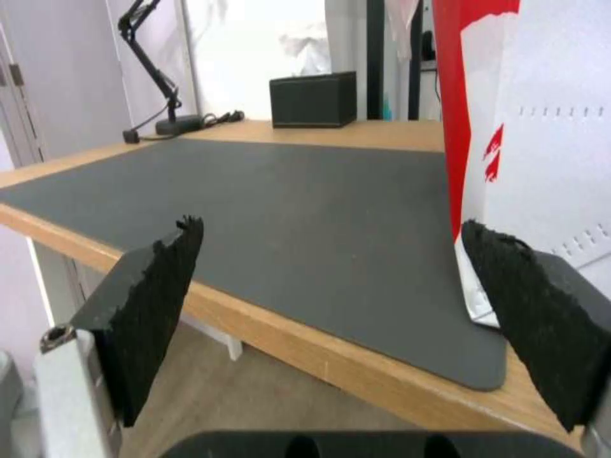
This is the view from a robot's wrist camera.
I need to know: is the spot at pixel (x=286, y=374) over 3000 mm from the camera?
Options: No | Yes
No
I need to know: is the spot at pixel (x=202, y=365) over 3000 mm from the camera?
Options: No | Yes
No
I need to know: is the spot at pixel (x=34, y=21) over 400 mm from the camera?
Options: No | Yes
Yes
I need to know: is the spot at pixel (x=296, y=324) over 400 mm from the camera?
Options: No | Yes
No
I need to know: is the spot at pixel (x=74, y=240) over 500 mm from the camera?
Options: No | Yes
No
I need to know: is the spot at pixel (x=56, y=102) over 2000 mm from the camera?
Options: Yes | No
No
